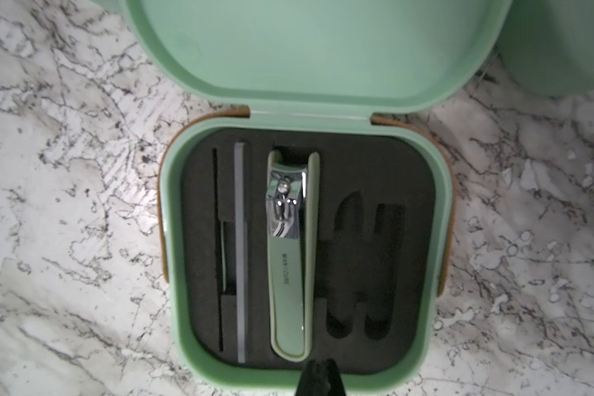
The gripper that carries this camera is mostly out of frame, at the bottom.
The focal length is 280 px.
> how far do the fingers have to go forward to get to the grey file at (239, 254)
approx. 3.6 cm
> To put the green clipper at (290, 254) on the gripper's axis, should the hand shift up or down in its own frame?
up
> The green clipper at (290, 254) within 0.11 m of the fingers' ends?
yes
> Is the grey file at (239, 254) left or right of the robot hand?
left
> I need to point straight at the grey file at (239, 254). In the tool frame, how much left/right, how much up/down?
3.5 cm left, 2.4 cm up
